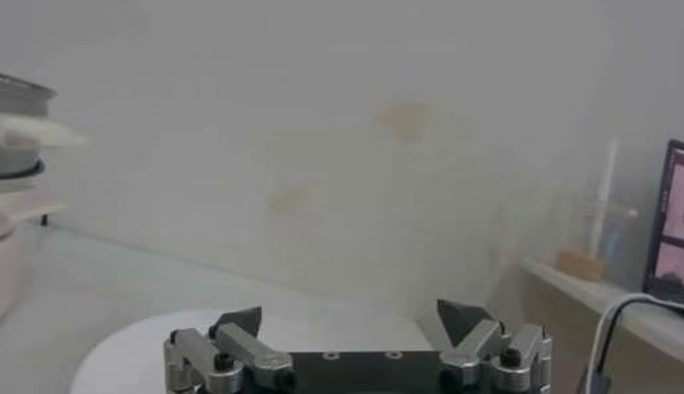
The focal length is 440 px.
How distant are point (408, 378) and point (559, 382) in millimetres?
825

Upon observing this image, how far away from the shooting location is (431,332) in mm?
783

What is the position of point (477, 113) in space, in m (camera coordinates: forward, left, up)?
(0.729, -0.223, 0.138)

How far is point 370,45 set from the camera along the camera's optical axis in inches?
27.17

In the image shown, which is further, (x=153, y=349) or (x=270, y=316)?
(x=270, y=316)

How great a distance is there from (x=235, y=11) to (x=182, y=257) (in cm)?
39.3

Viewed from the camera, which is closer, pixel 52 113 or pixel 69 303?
pixel 69 303

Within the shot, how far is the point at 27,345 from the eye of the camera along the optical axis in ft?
1.245

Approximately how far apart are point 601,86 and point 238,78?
0.606 metres

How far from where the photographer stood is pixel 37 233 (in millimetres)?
630

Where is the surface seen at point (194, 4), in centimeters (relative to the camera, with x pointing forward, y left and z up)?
(65.8, 22.3, 29.0)

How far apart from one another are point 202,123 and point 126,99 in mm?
121

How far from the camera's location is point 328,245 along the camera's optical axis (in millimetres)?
733

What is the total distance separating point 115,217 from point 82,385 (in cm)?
41.9

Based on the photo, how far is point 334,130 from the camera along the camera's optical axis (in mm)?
704

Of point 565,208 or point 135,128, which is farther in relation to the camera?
point 565,208

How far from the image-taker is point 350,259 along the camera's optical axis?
2.436ft

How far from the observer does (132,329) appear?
40.7 cm

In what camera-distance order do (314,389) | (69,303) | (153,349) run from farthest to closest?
1. (69,303)
2. (153,349)
3. (314,389)

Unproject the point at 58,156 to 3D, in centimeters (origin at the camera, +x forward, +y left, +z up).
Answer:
(65.8, 43.7, 6.2)

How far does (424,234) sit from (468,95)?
0.790ft

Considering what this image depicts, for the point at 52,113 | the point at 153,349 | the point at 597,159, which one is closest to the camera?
the point at 153,349

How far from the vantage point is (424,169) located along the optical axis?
2.405ft
